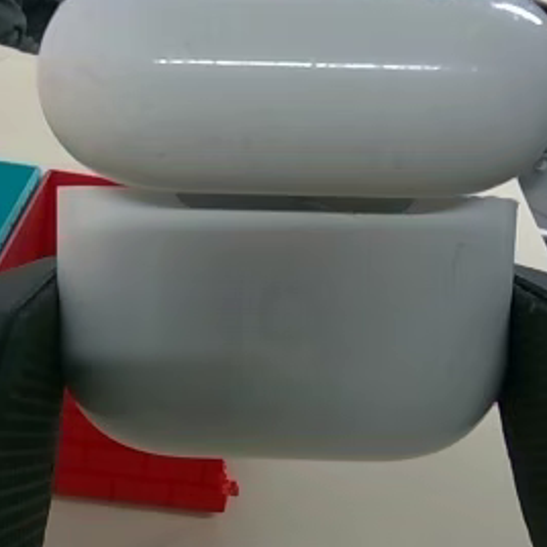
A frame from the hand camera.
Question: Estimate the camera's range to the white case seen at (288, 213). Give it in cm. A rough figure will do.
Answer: 8 cm

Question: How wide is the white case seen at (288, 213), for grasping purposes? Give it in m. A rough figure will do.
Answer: 0.03 m

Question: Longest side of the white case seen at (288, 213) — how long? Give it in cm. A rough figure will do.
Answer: 5 cm

